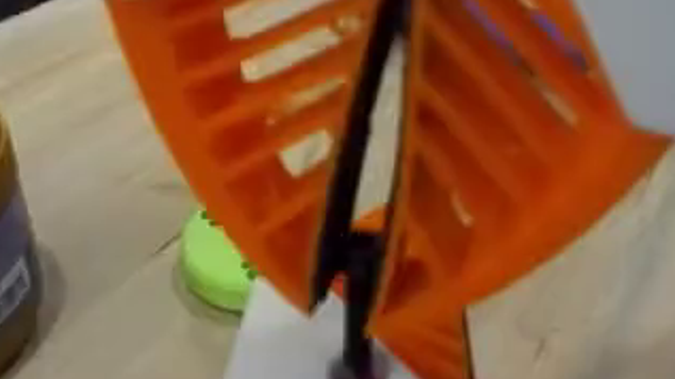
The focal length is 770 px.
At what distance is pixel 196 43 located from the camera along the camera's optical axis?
132 millimetres

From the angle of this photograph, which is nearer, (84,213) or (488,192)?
(488,192)

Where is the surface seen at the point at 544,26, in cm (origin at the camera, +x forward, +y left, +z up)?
(11.3, -3.1, 2.5)

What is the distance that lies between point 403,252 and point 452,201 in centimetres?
1.3

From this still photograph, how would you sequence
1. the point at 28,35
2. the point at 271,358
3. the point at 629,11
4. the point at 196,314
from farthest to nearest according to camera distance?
1. the point at 28,35
2. the point at 196,314
3. the point at 271,358
4. the point at 629,11

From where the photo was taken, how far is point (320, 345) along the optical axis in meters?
0.157

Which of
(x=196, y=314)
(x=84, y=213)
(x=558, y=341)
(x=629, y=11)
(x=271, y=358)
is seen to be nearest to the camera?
(x=629, y=11)

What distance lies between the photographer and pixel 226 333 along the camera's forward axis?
1.287 ft

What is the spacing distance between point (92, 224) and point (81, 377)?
11.5cm

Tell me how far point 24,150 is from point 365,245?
1.434 feet

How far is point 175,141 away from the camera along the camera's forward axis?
0.141m

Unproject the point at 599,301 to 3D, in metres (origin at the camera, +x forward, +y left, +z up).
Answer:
(0.390, -0.136, -0.059)

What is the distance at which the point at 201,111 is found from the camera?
136 mm

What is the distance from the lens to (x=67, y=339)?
1.302 feet

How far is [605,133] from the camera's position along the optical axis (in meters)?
0.113

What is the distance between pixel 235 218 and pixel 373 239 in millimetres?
28

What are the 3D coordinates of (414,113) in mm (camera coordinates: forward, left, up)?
(126, -13, 12)

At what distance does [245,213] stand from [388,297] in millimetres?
30

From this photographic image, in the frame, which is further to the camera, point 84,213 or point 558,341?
point 84,213

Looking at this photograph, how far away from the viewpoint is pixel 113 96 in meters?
0.588

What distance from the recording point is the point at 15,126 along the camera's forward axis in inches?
22.11

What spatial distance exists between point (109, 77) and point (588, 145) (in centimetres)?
54.2

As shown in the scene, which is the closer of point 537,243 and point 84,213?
point 537,243
